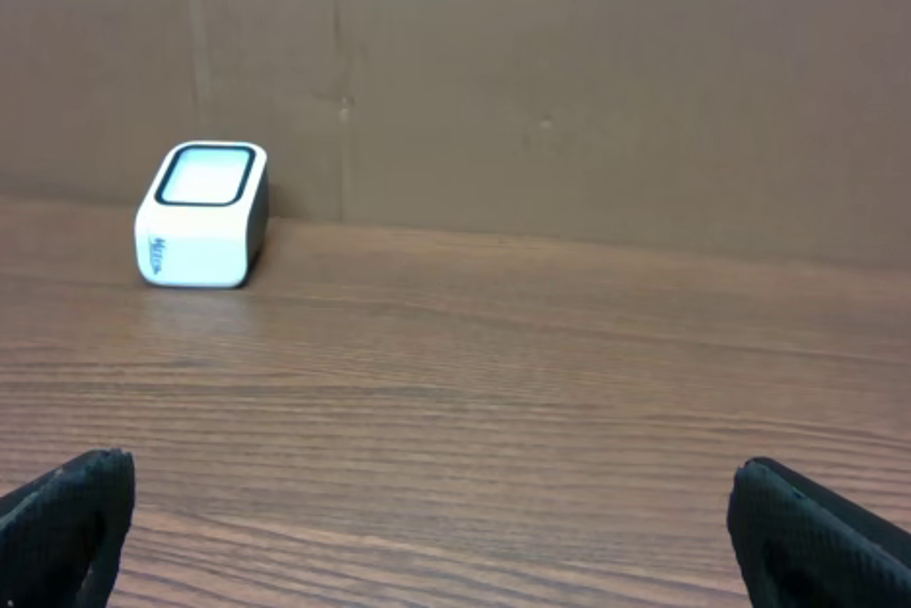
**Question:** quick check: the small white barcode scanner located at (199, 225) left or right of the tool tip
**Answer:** left

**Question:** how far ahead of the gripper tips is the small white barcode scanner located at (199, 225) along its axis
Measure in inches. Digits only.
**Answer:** 15.2

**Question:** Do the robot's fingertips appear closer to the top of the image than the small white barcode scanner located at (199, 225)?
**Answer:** no

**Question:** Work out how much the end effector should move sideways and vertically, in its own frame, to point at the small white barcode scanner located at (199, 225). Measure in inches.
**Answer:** left by 7.2, down by 4.4

